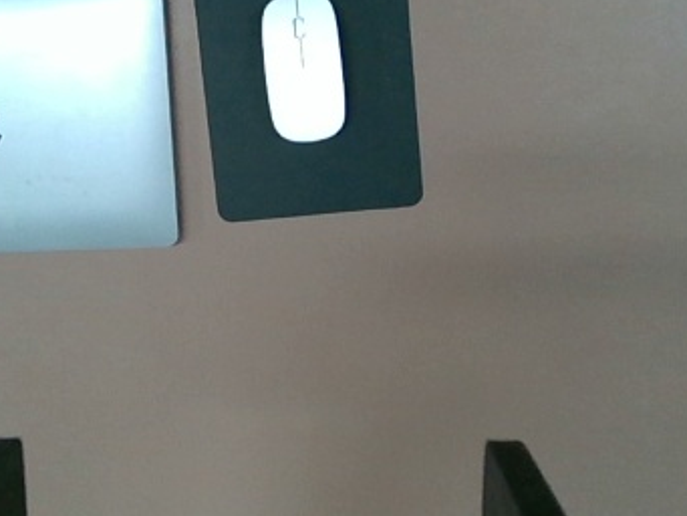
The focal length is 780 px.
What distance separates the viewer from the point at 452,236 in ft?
2.08

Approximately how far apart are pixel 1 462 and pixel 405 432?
1.829 feet

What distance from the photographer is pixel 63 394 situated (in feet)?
2.16

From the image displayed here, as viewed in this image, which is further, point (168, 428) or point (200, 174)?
point (168, 428)

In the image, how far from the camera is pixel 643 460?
27.08 inches

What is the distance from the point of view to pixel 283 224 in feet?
2.06

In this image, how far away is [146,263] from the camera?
0.63 meters

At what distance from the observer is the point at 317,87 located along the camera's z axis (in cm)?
58.7

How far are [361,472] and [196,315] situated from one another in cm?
19.5

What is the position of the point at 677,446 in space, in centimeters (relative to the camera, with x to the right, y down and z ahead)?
(28.0, 15.7, 68.6)

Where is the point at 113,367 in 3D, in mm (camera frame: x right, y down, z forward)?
(-193, 91, 655)

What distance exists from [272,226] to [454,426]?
228mm

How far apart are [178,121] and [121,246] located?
0.366 ft

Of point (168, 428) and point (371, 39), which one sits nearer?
point (371, 39)

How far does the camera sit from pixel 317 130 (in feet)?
1.97

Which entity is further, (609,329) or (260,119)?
(609,329)

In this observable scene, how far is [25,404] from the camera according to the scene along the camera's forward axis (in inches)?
26.00

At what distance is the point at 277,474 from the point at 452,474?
149 mm

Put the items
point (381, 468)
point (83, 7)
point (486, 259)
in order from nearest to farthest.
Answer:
1. point (83, 7)
2. point (486, 259)
3. point (381, 468)

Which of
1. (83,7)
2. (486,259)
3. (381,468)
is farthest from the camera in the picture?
(381,468)

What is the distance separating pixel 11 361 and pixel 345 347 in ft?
0.92

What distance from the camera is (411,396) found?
0.67m

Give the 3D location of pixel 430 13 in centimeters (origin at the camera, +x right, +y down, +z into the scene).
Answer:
(6.7, -18.9, 59.2)
